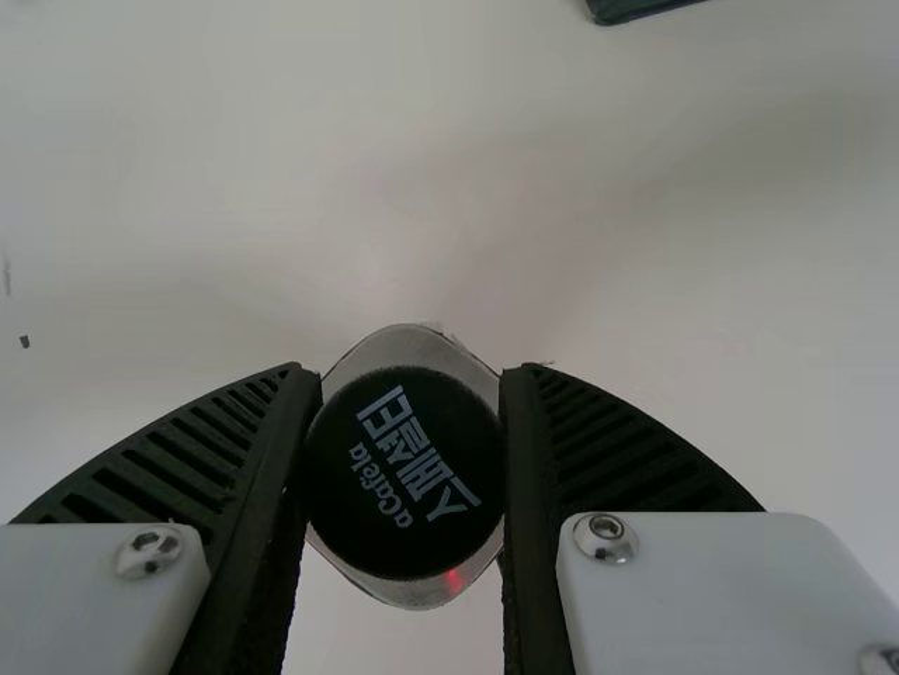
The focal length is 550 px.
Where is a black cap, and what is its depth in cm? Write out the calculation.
Position in the image: (403, 449)
Edge pixels: (405, 367), (405, 578)
Span in the image = 578 − 367 = 211 px
True span ≈ 3.9 cm
Distance = focal length × true span ÷ span in the image = 550 × 3.9 ÷ 211 = 10.2 cm
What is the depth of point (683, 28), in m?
0.339
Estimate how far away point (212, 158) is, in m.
0.298
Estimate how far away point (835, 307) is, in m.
0.309
